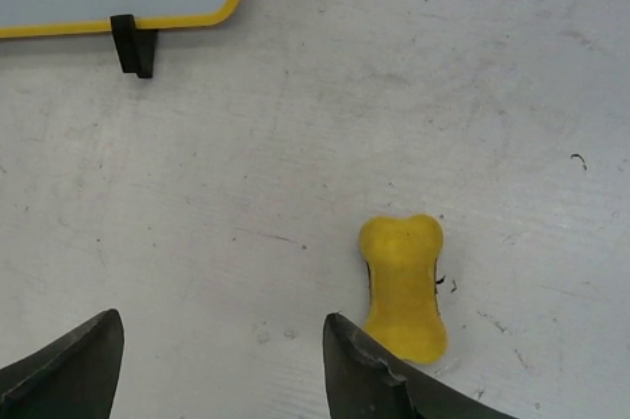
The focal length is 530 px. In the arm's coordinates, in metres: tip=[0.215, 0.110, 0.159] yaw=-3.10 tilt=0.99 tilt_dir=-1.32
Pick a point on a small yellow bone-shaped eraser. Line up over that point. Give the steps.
Small yellow bone-shaped eraser: at (400, 249)
Spot straight below the gripper: (314, 315)
Gap right in the image: about 0.046 m
Gap up in the image: about 0.033 m
Image right, in the arm's axes = (cos(yaw), sin(yaw)) = (cos(-3.10), sin(-3.10)) = (-0.999, -0.042)
Image up, in the arm's axes = (-sin(yaw), cos(yaw)) = (0.042, -0.999)
Move = gap right * image right + gap up * image up = 0.046 * (-0.999, -0.042) + 0.033 * (0.042, -0.999) = (-0.045, -0.035) m
New position = tip + move = (0.215, 0.110) + (-0.045, -0.035) = (0.170, 0.075) m
Distance to move = sqrt((-0.045)^2 + (-0.035)^2) = 0.057 m
Lined up before the move (within 0.02 m)? 0.057 >= 0.02, so no
